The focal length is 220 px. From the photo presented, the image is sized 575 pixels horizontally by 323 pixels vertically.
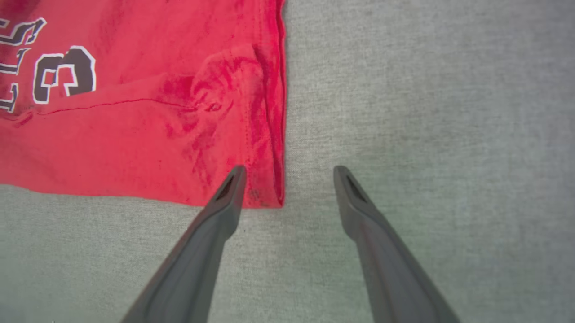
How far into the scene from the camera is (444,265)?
10.7 centimetres

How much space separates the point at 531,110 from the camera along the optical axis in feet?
0.323

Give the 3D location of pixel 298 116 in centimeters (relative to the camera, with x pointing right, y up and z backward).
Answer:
(0.6, 2.4, -12.1)

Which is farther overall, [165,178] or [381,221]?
[165,178]

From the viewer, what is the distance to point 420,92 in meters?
0.109

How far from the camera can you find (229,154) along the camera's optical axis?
12.8 cm

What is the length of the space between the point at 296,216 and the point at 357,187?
0.155ft

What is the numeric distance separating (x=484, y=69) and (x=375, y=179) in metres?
0.075

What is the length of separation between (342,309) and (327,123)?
10.4 cm

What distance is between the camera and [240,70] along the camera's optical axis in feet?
0.395

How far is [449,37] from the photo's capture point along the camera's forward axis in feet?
0.351

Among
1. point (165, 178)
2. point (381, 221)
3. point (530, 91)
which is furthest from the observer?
point (165, 178)

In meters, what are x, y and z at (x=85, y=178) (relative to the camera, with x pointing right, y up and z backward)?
(-0.146, -0.014, -0.153)

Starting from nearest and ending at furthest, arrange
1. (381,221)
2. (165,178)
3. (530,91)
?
(381,221) → (530,91) → (165,178)

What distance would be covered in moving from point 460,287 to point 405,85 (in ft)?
0.349

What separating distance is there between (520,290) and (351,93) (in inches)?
5.10

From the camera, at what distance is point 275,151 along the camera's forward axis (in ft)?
0.398

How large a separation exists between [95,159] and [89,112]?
0.112ft

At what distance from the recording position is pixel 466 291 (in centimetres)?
10.5

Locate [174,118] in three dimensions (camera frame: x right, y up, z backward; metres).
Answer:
(-0.070, 0.025, -0.135)

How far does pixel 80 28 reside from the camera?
163 mm

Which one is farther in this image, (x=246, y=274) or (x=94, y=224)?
(x=94, y=224)

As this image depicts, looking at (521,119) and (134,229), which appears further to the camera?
(134,229)
